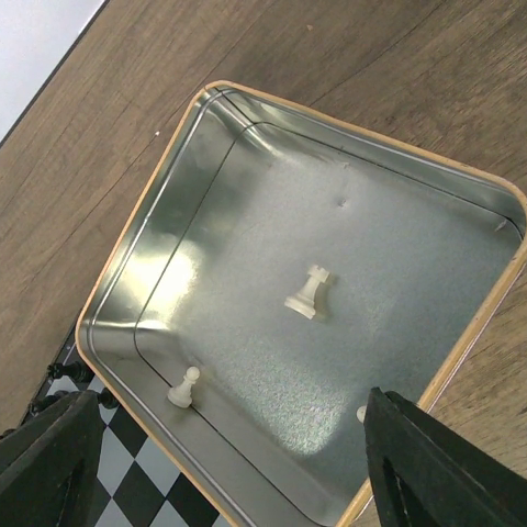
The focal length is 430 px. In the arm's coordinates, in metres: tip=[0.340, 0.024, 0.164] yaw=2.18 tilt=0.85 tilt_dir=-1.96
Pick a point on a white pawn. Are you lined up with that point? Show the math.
White pawn: pixel (179, 394)
Spot straight below the gripper: (384, 391)
Gap right in the image ≈ -0.120 m
Gap up in the image ≈ -0.004 m
Image right, in the arm's axes = (cos(yaw), sin(yaw)) = (cos(2.18), sin(2.18)) = (-0.572, 0.820)
Image up, in the arm's axes = (-sin(yaw), cos(yaw)) = (-0.820, -0.572)
Move = gap right × image right + gap up × image up = -0.120 × (-0.572, 0.820) + (-0.004) × (-0.820, -0.572) = (0.072, -0.096) m
New position = tip + move = (0.340, 0.024) + (0.072, -0.096) = (0.412, -0.072) m
Distance to move = √(0.072² + (-0.096)²) = 0.120 m
Lined up (within 0.02 m)? 0.120 ≥ 0.02, so no
